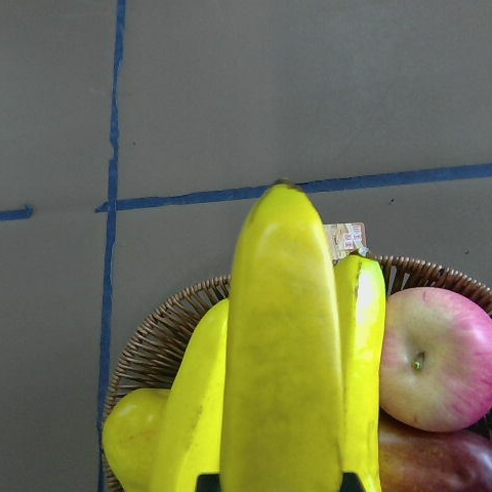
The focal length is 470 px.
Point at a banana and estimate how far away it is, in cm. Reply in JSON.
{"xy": [284, 361], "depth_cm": 11.4}
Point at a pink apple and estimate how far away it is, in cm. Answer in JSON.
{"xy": [443, 359], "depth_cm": 25.9}
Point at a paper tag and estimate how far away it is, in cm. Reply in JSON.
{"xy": [347, 238], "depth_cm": 36.6}
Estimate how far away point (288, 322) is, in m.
0.116
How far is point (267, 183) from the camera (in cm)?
39.7
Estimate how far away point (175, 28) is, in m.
0.450
